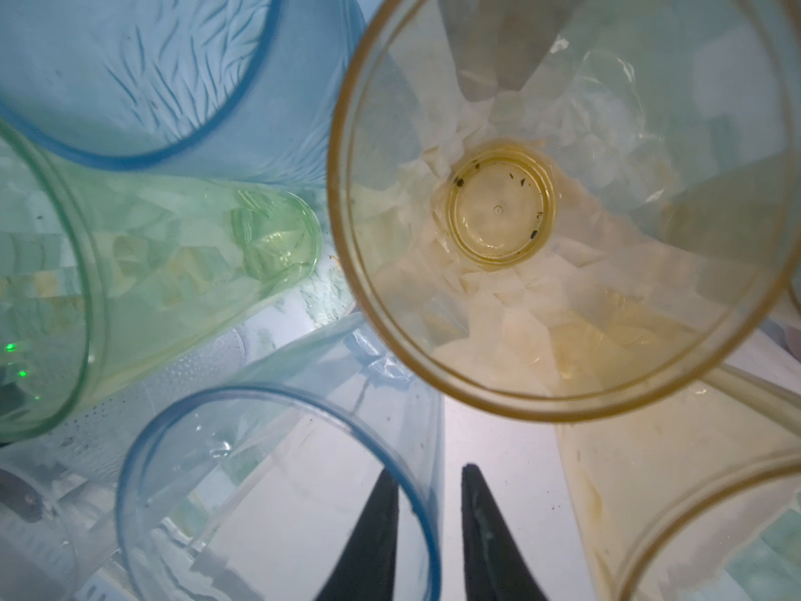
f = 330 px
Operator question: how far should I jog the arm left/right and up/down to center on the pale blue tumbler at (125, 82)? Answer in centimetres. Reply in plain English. Shift 9.4 cm to the left and 9.5 cm up.
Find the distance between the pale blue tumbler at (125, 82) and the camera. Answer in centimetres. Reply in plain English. It's roughly 10.5 cm from the lens.
